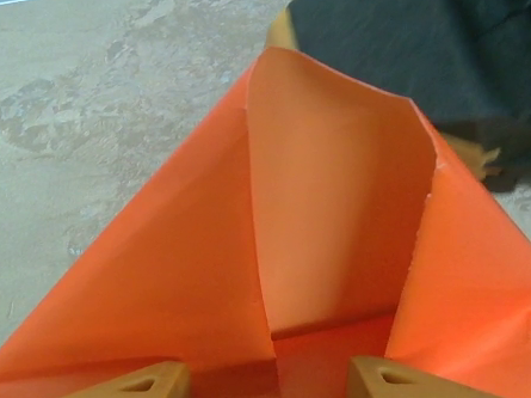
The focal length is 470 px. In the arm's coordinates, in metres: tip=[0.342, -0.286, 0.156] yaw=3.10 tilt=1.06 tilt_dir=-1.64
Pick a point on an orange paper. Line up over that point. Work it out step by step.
Orange paper: pixel (315, 232)
Going straight down, the gripper lands at: (265, 378)
Offset right in the image ≈ 0.010 m
Offset up in the image ≈ 0.026 m
Image right, in the arm's axes = (cos(yaw), sin(yaw)) = (cos(3.10), sin(3.10)) = (-0.999, 0.042)
Image up, in the arm's axes = (-sin(yaw), cos(yaw)) = (-0.042, -0.999)
Move = offset right · image right + offset up · image up = 0.010 · (-0.999, 0.042) + 0.026 · (-0.042, -0.999) = (-0.011, -0.026) m
New position = tip + move = (0.342, -0.286) + (-0.011, -0.026) = (0.331, -0.312) m
Length of the move = √((-0.011)² + (-0.026)²) = 0.028 m
Lined up to begin with (within 0.02 m)? 0.028 ≥ 0.02, so no
